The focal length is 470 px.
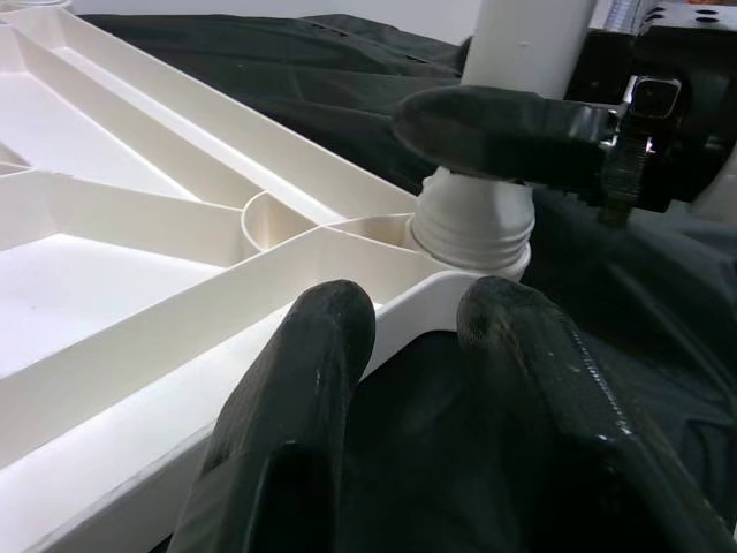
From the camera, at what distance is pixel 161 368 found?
14.6cm

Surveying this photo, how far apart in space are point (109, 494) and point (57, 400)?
0.170 feet

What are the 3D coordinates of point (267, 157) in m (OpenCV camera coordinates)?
(-0.055, -0.063, 0.243)

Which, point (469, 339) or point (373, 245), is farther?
point (373, 245)

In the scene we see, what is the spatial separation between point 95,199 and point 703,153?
215 mm

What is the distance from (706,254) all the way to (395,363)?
0.674 ft

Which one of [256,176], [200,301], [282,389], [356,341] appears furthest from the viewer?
[256,176]

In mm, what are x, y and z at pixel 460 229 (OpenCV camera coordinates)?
(32, -17, 171)

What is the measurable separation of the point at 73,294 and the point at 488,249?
156mm

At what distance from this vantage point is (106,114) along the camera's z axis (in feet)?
0.861

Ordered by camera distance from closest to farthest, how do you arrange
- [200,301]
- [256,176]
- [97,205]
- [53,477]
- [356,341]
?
[356,341]
[53,477]
[200,301]
[97,205]
[256,176]

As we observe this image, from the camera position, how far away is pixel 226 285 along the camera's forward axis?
153 millimetres

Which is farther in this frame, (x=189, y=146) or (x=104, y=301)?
(x=189, y=146)

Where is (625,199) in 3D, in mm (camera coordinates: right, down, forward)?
(68, -21, 124)

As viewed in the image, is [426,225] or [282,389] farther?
[426,225]

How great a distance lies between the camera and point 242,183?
20.7cm

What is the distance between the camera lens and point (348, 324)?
81 millimetres

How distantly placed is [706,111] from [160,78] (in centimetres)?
27.9

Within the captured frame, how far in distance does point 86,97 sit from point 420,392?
262mm

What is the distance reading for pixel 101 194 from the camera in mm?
189

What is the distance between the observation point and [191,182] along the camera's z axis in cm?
22.6

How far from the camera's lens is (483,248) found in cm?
17.2

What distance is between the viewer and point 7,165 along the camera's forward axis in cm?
19.7
